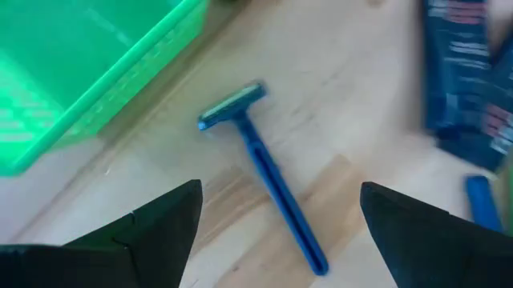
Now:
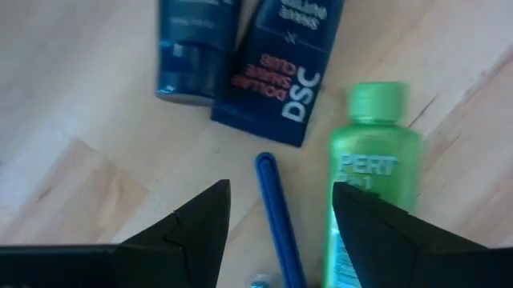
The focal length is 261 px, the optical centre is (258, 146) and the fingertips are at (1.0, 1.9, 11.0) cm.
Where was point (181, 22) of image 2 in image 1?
[476, 81]
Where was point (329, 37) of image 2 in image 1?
out of view
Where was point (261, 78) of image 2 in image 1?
[486, 121]
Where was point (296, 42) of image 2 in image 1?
out of view
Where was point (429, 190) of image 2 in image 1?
out of view
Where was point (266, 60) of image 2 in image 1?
[489, 107]
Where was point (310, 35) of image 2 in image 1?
out of view
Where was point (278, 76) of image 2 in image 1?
[496, 120]
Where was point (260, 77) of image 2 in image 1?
[483, 119]
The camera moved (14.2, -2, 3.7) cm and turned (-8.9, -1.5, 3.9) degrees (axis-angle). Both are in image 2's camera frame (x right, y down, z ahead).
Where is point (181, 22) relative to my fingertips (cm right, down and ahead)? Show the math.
Match in image 1: (476, 81)
Lens distortion: small
Without the rotation = (476, 81) rotated by (8.9, 1.5, -3.9) degrees = (494, 17)
Parallax in x = 494 − 181 = 313 px
Pixels from centre = 494 − 258 = 236 px
Depth = (focal length × move right − pixels from centre × move ahead) / parallax = (261 × 14.2 − 236 × 3.7) / 313 = (3706.2 − 873.2) / 313 = 2833 / 313 = 9.1 cm
Right of the camera = (x − centre x) × depth / focal length = (181 − 258) × 9.1 / 261 = -2.7 cm
Down from the camera = (y − centre y) × depth / focal length = (22 − 146) × 9.1 / 261 = -4.3 cm
From the fingertips = (right, down, depth) − fingertips = (-2.7, -4.3, 9.1) − (1.0, 1.9, 11.0) = (-3.7, -6.2, -1.9) cm
Would closing now pinch that exact spot? no
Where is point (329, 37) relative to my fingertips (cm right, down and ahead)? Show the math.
Match in image 1: out of view, so can't triangulate
Estimated depth ≈ 10.9 cm
Right of the camera = (x − centre x) × depth / focal length = (329 − 258) × 10.9 / 261 = 3.0 cm
Down from the camera = (y − centre y) × depth / focal length = (37 − 146) × 10.9 / 261 = -4.6 cm
From the fingertips = (right, down, depth) − fingertips = (3.0, -4.6, 10.9) − (1.0, 1.9, 11.0) = (2.0, -6.5, -0.1) cm
Would closing now pinch that exact spot? no
